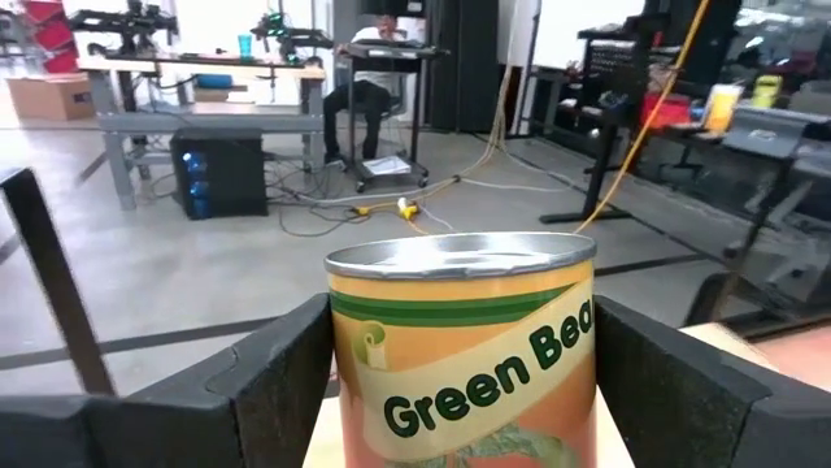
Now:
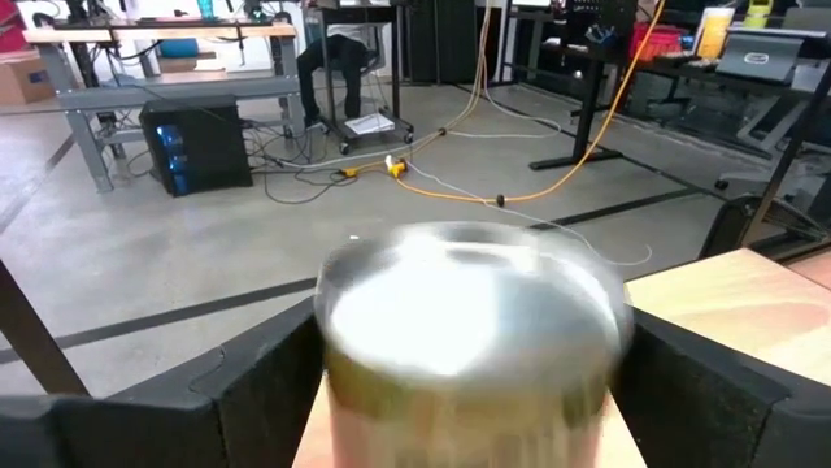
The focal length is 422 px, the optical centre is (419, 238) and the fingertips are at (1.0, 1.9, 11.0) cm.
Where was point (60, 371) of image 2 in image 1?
[96, 371]
